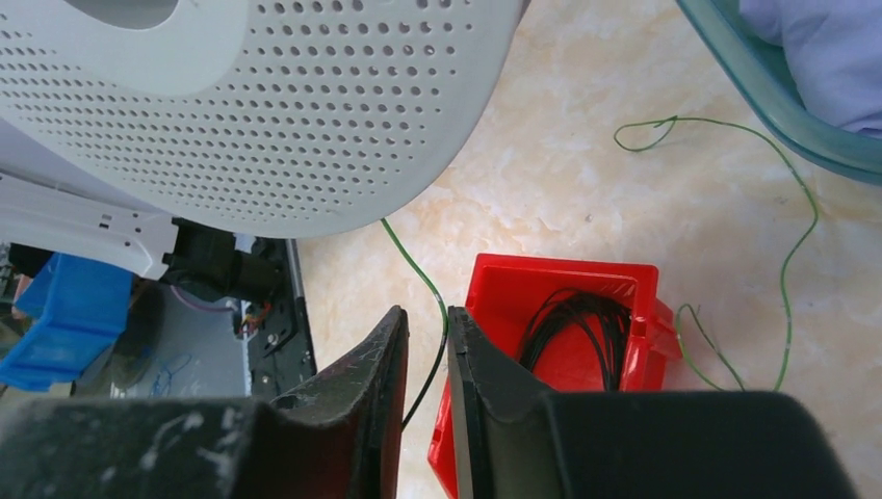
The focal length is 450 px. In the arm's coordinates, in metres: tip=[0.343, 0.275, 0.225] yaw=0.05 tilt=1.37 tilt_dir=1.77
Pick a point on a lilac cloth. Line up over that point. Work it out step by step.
Lilac cloth: pixel (825, 30)
Spot straight below the gripper: (622, 392)
Error right in the image ~ 0.160 m
Error up in the image ~ 0.173 m
Image right, in the arm's axes = (cos(yaw), sin(yaw)) = (cos(0.05), sin(0.05)) = (0.999, 0.050)
Image up, in the arm's axes = (-sin(yaw), cos(yaw)) = (-0.050, 0.999)
Move = error right * image right + error up * image up = 0.160 * (0.999, 0.050) + 0.173 * (-0.050, 0.999) = (0.151, 0.181) m
New position = tip + move = (0.343, 0.275) + (0.151, 0.181) = (0.494, 0.456) m
Length of the move = sqrt(0.151**2 + 0.181**2) = 0.236 m
Lined up before the move (within 0.02 m)? 0.236 >= 0.02, so no
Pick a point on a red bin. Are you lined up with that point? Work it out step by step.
Red bin: pixel (516, 281)
Spot straight below the gripper: (622, 392)
Error right in the image ~ -0.040 m
Error up in the image ~ 0.069 m
Image right, in the arm's axes = (cos(yaw), sin(yaw)) = (cos(0.05), sin(0.05)) = (0.999, 0.050)
Image up, in the arm's axes = (-sin(yaw), cos(yaw)) = (-0.050, 0.999)
Move = error right * image right + error up * image up = -0.040 * (0.999, 0.050) + 0.069 * (-0.050, 0.999) = (-0.043, 0.067) m
New position = tip + move = (0.343, 0.275) + (-0.043, 0.067) = (0.300, 0.342) m
Length of the move = sqrt((-0.043)**2 + 0.067**2) = 0.080 m
Lined up (within 0.02 m)? 0.080 >= 0.02, so no
